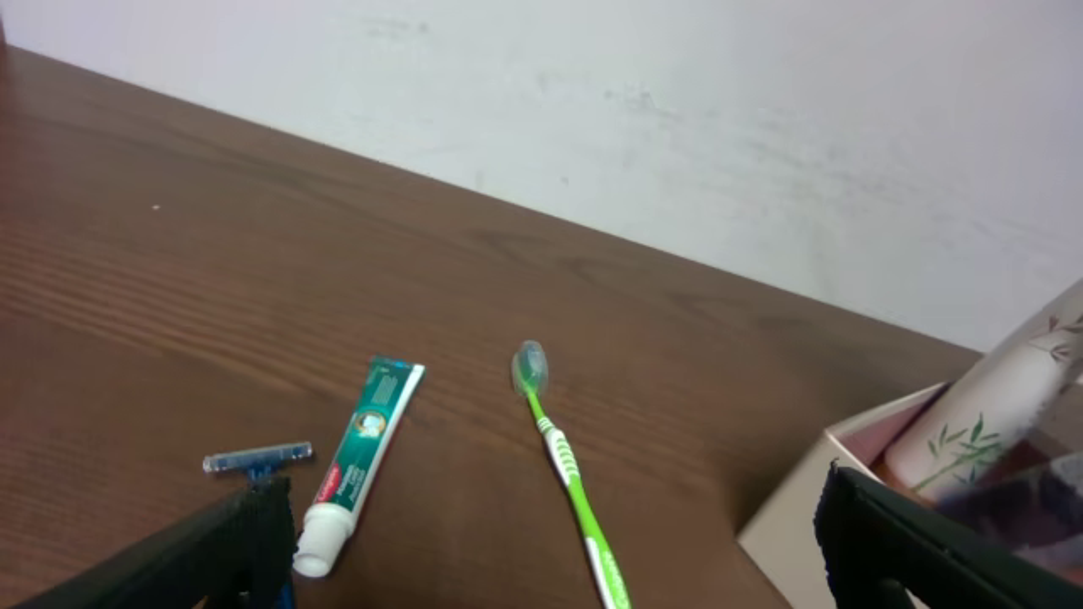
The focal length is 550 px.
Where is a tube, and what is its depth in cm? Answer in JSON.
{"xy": [369, 422], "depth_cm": 28.4}
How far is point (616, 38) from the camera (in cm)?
52.1
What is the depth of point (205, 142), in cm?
51.7
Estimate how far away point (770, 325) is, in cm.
55.6
